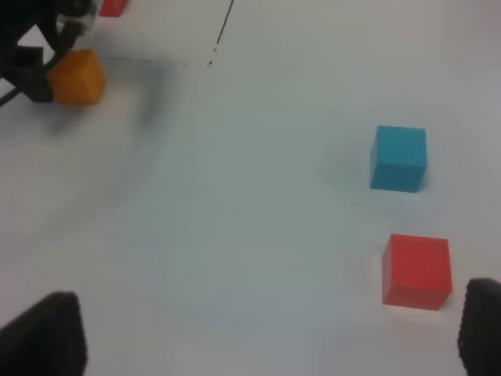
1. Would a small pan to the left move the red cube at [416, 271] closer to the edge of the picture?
Yes
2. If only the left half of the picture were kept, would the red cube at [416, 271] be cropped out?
Yes
